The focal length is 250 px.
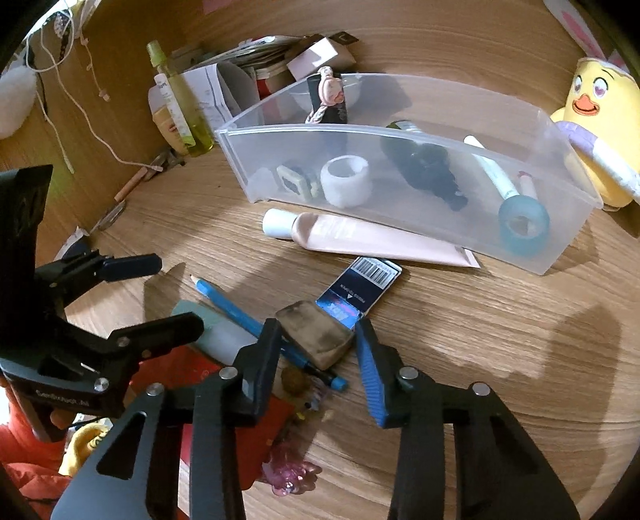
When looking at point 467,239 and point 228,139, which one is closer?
point 467,239

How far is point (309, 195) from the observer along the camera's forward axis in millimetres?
184

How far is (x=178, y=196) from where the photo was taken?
0.894 ft

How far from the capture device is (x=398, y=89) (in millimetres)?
199

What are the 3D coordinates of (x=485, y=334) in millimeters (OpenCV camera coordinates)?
(95, 38, 110)

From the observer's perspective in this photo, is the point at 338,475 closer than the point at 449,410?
No

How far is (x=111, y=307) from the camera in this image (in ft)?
0.607

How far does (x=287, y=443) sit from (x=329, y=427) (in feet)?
0.076

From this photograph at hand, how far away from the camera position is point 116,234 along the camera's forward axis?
0.270m

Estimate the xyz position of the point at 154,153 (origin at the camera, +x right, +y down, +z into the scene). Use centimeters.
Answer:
(-31.9, -22.3, 37.7)

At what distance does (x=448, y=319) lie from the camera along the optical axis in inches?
4.77

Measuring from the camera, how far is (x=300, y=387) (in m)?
0.115

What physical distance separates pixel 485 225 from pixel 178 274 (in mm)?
230

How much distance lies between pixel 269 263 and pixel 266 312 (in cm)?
3.8

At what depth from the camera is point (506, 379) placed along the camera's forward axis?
0.300 ft

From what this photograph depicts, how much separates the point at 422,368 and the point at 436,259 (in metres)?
0.064

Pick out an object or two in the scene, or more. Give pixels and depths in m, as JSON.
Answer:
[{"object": "pale pink cream tube", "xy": [360, 236], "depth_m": 0.154}, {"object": "dark green bottle", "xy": [424, 160], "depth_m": 0.109}, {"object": "teal tape roll", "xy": [522, 224], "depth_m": 0.101}, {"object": "dark blue barcoded packet", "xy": [362, 292], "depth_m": 0.135}, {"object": "white marker", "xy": [494, 172], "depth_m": 0.090}, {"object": "wooden desk", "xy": [480, 340], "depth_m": 0.109}]

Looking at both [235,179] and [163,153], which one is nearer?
[235,179]
